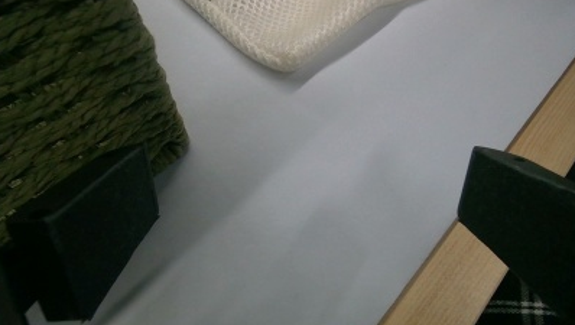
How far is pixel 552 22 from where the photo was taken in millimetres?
198

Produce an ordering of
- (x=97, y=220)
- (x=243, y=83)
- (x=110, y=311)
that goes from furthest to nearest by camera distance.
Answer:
1. (x=243, y=83)
2. (x=110, y=311)
3. (x=97, y=220)

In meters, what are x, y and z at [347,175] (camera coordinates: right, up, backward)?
(0.027, -0.006, -0.140)

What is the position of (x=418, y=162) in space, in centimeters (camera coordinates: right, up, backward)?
(6.1, 0.0, -14.5)

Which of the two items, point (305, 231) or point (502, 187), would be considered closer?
point (502, 187)

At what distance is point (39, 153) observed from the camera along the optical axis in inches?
3.43

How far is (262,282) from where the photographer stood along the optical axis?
0.12m

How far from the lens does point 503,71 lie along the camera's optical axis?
17.6 centimetres

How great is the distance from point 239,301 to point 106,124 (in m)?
0.08

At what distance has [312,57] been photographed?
168 mm

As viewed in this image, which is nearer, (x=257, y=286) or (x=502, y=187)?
(x=502, y=187)

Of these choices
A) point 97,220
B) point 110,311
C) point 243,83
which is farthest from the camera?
point 243,83

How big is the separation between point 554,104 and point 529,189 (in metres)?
0.14

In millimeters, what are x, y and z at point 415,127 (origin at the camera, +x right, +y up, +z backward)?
(63, 17, -154)

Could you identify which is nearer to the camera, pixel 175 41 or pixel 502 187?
pixel 502 187

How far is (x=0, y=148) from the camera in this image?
0.08m

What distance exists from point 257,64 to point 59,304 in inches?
5.29

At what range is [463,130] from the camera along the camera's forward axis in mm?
155

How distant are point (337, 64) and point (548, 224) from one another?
126 mm

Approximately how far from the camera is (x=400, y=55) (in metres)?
0.17

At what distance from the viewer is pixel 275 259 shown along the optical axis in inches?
4.78

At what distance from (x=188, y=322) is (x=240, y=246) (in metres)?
0.03

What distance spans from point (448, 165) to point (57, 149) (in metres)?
0.15
